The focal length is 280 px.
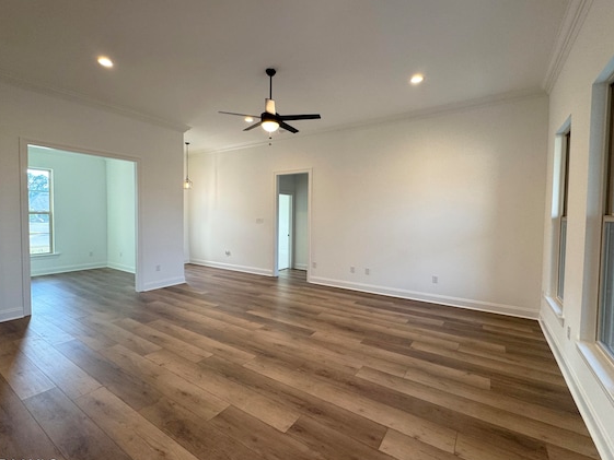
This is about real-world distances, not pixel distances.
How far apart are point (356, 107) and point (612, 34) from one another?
116 inches

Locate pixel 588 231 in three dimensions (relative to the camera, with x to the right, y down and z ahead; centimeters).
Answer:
(206, 1, 214)

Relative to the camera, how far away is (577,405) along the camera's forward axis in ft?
7.02

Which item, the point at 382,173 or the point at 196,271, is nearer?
the point at 382,173

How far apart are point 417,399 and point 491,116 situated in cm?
390

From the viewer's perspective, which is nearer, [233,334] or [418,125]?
[233,334]

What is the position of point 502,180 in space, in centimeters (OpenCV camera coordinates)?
(275, -69, 406)

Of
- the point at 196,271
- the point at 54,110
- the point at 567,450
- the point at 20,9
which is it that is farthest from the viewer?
the point at 196,271

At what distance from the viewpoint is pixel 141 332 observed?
128 inches

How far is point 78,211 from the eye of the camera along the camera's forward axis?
267 inches

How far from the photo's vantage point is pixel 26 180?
3.62 m

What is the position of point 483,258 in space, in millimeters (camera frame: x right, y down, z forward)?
(2564, 414, 4216)

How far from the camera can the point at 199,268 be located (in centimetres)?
716

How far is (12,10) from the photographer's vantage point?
2254 millimetres

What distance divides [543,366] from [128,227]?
7763 mm

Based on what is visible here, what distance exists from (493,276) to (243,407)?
3.83 meters

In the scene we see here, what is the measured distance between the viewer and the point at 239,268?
689cm

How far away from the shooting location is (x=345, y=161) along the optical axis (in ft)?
17.5

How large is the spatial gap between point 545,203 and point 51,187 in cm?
936

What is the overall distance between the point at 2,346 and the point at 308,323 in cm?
324

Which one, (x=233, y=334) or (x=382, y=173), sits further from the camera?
(x=382, y=173)

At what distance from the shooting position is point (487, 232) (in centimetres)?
417

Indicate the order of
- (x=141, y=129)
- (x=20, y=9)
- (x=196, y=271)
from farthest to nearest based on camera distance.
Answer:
(x=196, y=271) → (x=141, y=129) → (x=20, y=9)
